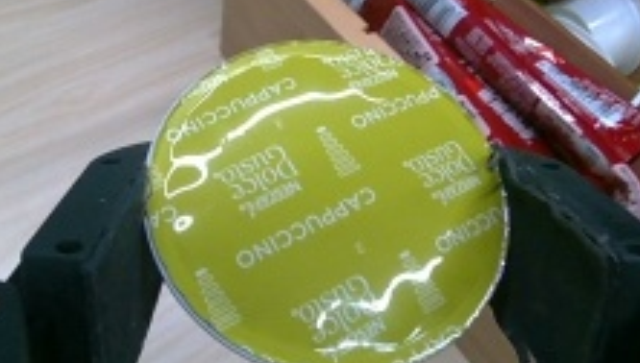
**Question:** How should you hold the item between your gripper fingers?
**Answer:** Grip the rim gently; avoid piercing the foil.

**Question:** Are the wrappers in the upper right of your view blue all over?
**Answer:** No, they are mostly red.

**Question:** How far away from the viewer does the capsule near (327,205) sit? In mm, please. Leave out the unit.
**Answer:** 90

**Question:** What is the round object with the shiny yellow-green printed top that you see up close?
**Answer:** It is a Nescafé Dolce Gusto cappuccino coffee capsule.

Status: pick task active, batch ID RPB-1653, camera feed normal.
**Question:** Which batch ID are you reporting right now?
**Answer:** The batch ID I am reporting is RPB-1653.

